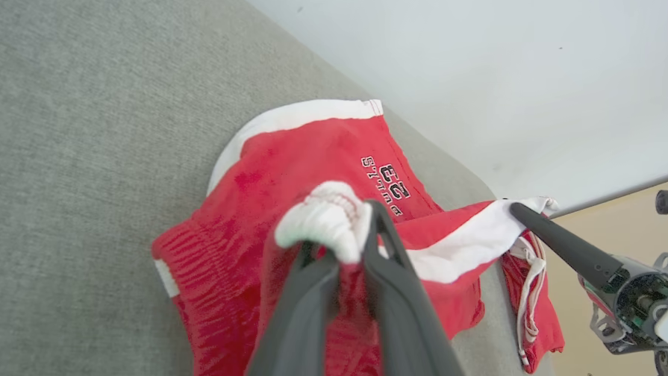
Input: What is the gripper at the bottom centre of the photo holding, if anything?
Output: It is holding a piece of red and white fabric.
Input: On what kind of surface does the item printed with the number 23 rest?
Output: The item rests on a grey, fabric-like surface.
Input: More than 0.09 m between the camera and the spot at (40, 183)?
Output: Yes.
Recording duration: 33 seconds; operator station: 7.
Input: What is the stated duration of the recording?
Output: 33 seconds
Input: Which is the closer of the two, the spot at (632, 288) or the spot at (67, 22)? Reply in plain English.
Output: In the comparison between the spot at (632, 288) and the spot at (67, 22), the closer to the camera is the spot at (67, 22).
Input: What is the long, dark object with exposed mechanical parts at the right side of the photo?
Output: Part of another robotic gripper
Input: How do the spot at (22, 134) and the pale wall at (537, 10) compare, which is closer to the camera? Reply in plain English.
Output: Of the spot at (22, 134) and the pale wall at (537, 10), nearest the camera position is the spot at (22, 134).
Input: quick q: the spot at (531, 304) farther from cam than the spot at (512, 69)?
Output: No.
